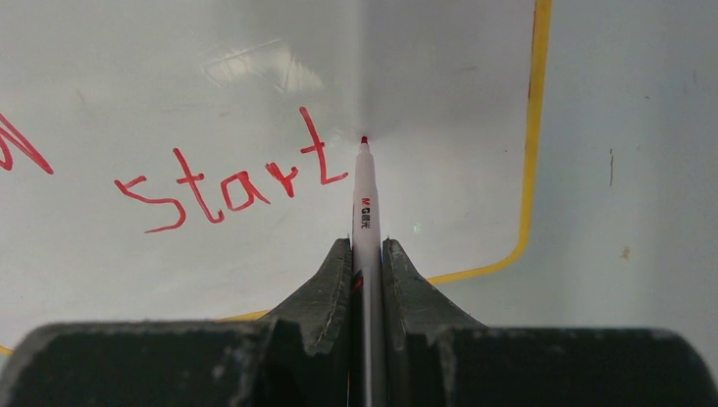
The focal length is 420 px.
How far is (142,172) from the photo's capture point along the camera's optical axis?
19.7 cm

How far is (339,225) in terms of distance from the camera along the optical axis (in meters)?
0.232

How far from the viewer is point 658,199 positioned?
0.271 meters

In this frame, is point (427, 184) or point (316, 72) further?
point (427, 184)

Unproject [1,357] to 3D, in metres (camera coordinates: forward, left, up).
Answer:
(0.330, 0.274, -0.118)

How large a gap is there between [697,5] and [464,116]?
217 mm

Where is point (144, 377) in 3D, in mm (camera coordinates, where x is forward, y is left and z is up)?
(32, 16, -13)

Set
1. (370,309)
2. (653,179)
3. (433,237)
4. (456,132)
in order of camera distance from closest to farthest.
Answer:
(370,309), (456,132), (433,237), (653,179)

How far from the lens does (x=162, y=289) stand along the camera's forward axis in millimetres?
254

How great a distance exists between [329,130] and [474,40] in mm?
72

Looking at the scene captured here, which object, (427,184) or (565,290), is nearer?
(427,184)

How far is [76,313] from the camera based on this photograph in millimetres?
261

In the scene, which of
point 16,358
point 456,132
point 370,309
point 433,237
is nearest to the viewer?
point 16,358

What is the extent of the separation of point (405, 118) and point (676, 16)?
228 millimetres

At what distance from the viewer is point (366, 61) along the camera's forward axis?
17.1cm

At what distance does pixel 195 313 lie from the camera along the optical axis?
27.3cm

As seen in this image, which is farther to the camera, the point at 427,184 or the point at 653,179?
the point at 653,179

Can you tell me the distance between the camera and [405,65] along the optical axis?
0.173 metres

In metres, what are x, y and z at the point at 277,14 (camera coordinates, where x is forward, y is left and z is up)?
(0.157, 0.030, 0.071)

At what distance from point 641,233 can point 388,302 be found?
0.248 metres

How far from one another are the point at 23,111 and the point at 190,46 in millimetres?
76

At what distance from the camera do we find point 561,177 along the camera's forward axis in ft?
0.920

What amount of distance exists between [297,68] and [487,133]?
94mm
